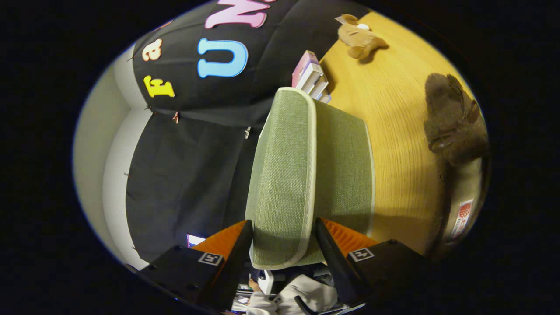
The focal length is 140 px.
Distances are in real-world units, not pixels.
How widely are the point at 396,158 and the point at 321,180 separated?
13.2 cm

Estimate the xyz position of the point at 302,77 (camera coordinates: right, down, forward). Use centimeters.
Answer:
(5.8, -29.8, 35.8)

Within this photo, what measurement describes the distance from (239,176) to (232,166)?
0.104 metres

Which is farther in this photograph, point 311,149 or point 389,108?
point 389,108

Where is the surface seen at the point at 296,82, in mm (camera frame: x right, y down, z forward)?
(45, -323, 425)

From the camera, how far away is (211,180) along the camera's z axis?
3.292 ft

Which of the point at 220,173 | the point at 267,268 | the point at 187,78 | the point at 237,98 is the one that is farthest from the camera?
the point at 220,173

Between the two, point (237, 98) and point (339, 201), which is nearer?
point (339, 201)

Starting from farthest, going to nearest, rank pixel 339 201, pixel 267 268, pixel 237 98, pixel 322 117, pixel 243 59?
pixel 237 98 > pixel 243 59 > pixel 322 117 > pixel 339 201 > pixel 267 268

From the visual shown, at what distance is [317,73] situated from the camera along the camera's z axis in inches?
11.71

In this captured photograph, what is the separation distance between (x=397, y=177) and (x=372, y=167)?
4.8 cm

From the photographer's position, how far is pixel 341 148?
182 millimetres

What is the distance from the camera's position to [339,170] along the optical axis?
0.560 ft

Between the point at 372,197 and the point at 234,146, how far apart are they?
1.090 m

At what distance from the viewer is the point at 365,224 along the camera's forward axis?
17.0cm

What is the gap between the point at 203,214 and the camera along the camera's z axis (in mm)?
922

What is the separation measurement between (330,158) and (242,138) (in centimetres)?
107.4

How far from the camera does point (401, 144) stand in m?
0.161

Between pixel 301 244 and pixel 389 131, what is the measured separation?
0.750 feet

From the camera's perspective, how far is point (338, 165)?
0.172 metres

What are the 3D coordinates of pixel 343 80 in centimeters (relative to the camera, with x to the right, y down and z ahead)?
(17.7, -28.1, 33.1)

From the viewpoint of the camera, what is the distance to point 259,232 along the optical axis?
116mm

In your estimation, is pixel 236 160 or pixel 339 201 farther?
pixel 236 160
